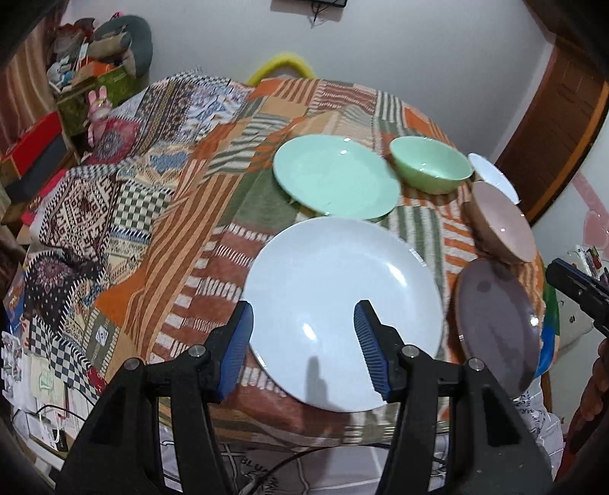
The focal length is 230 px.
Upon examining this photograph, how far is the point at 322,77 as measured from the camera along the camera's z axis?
1.208 metres

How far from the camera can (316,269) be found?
0.226 metres

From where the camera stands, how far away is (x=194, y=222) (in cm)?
29.2

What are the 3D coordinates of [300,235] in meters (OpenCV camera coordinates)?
(-0.005, -0.011, 0.237)

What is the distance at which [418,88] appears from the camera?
125.2 cm

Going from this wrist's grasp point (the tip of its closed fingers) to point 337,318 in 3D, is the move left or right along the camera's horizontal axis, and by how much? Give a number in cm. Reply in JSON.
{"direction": "right", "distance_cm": 2.9}

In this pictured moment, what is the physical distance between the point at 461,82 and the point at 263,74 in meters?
1.455

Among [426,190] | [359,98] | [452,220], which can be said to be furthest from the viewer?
[359,98]

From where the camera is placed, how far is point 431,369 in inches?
2.43

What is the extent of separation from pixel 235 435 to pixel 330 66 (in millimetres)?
1646

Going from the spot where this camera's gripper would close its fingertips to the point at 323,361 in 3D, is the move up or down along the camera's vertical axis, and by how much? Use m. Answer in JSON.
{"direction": "down", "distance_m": 0.060}

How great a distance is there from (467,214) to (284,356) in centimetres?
33.1

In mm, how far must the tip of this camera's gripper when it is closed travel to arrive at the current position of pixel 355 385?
95

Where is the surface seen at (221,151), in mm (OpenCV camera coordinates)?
(-163, -184, 408)

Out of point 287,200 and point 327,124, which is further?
point 327,124

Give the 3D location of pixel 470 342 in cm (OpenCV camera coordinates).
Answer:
(16.6, 9.7, 17.8)

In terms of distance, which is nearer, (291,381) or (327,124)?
(291,381)

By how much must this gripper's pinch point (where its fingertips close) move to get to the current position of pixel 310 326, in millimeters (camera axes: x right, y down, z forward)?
(4, 34, 63)

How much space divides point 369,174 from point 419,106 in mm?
1590

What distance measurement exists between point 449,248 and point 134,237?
536 millimetres

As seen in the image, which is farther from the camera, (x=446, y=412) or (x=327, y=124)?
(x=327, y=124)

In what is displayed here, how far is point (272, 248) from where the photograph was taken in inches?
8.72

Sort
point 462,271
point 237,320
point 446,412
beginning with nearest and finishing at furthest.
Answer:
point 237,320 < point 446,412 < point 462,271

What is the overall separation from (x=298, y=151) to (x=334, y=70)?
129.6cm

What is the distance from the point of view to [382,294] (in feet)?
0.725

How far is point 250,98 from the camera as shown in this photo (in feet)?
2.030

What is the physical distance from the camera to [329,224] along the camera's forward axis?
24.8 centimetres
